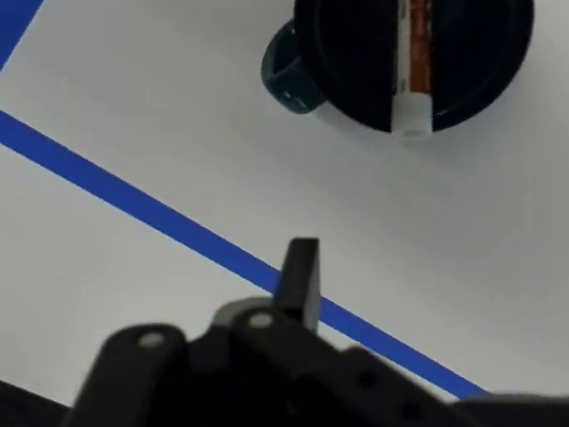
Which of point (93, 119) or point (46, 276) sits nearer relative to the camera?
point (93, 119)

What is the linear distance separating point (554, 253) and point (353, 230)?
6.05 inches

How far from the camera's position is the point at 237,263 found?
469 millimetres

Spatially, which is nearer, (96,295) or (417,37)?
(417,37)

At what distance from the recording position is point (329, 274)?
18.48 inches

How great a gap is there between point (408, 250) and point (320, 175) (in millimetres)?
93

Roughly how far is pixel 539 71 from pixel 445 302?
20.6 centimetres

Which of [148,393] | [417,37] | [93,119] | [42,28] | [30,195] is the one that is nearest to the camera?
[148,393]

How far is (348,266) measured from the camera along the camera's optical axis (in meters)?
0.463

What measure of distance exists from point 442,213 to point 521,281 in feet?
0.318

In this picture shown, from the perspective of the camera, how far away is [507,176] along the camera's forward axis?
40.0cm

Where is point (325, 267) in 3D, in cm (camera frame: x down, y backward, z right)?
(4.1, -46.5, 3.2)

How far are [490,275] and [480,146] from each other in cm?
11.9

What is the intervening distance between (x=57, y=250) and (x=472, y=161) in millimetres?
307

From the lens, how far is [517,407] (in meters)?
0.092

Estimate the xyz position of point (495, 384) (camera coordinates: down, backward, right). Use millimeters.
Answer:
(156, -541, 191)

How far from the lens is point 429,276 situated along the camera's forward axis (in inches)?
18.23

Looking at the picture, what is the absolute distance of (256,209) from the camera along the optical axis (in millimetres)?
436

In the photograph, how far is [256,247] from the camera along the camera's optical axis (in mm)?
458

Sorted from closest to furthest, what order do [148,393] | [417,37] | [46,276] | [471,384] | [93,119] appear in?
[148,393] < [417,37] < [93,119] < [46,276] < [471,384]

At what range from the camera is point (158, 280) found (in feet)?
1.597

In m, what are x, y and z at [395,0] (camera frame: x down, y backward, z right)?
(-0.104, -0.291, 0.054)

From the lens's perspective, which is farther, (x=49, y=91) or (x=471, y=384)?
(x=471, y=384)
